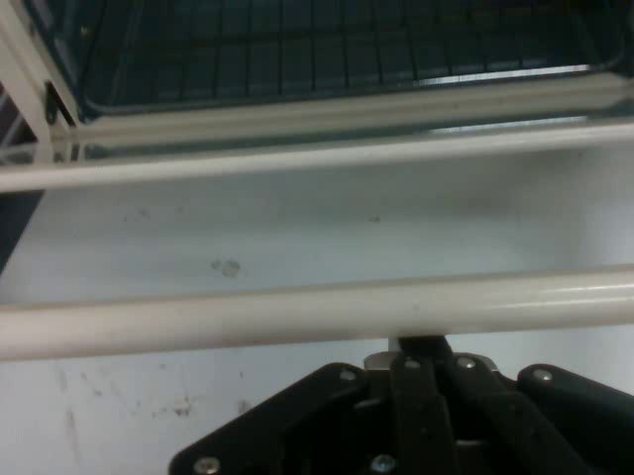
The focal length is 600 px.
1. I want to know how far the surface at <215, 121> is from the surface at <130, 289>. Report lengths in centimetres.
13.3 cm
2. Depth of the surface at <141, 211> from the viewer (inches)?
16.6 in
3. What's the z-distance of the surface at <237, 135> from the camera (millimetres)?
430 mm
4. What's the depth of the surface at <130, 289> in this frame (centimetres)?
38.8 cm
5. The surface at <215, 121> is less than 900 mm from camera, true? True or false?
True
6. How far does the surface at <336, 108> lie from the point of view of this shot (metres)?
0.428 m
